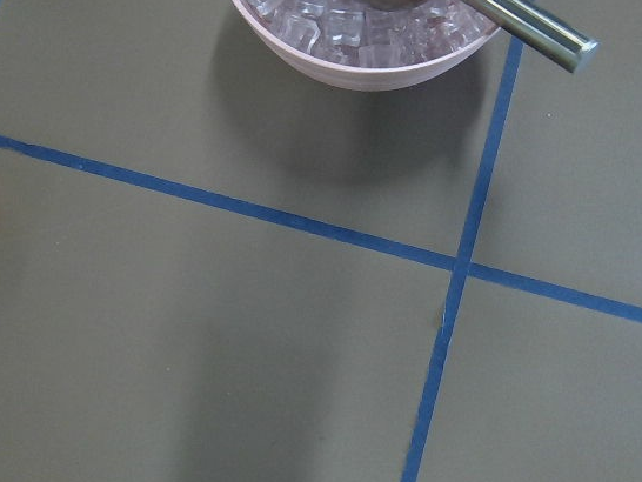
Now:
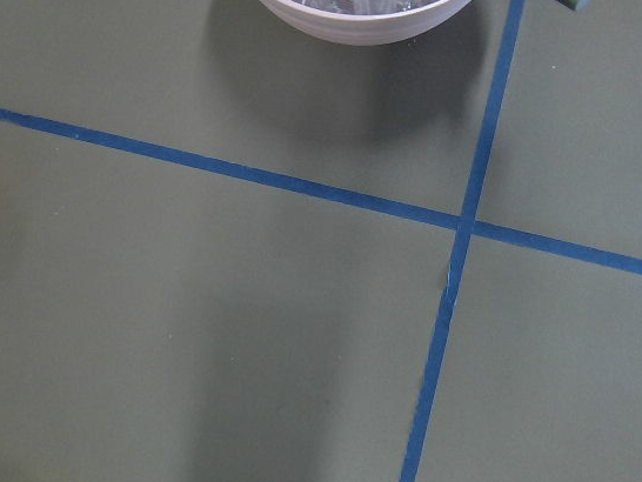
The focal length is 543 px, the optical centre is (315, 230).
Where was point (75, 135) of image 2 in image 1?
[79, 166]
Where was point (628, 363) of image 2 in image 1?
[616, 407]
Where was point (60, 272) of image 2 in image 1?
[59, 302]
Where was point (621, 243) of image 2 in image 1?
[611, 289]
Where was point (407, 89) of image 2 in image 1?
[407, 132]
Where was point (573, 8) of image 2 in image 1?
[571, 71]
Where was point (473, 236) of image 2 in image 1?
[468, 278]
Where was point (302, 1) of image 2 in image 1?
[308, 48]
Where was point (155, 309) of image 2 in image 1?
[153, 342]
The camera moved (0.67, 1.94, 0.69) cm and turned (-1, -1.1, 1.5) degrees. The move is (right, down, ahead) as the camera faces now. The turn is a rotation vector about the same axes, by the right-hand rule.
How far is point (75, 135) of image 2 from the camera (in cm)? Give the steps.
Same point in image 1: (79, 166)
Lens distortion: small
With the camera's turn undone = (79, 166) rotated by (1, 1.1, -1.5) degrees = (89, 163)
Parallax in y = 163 − 135 = 28 px
Pixels from centre = 163 − 230 = -67 px
Depth = (focal length × move down − pixels from centre × move ahead) ÷ parallax = (543 × 1.94 − (-67) × 0.69) ÷ 28 = (1053.42 − (-46.23)) ÷ 28 = 1099.65 ÷ 28 = 39.3 cm
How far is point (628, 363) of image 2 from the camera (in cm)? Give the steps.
Same point in image 1: (616, 407)
Lens distortion: small
With the camera's turn undone = (616, 407) rotated by (1, 1.1, -1.5) degrees = (633, 390)
Parallax in y = 390 − 363 = 27 px
Pixels from centre = 390 − 230 = 160 px
Depth = (focal length × move down − pixels from centre × move ahead) ÷ parallax = (543 × 1.94 − 160 × 0.69) ÷ 27 = (1053.42 − 110.4) ÷ 27 = 943.02 ÷ 27 = 34.9 cm
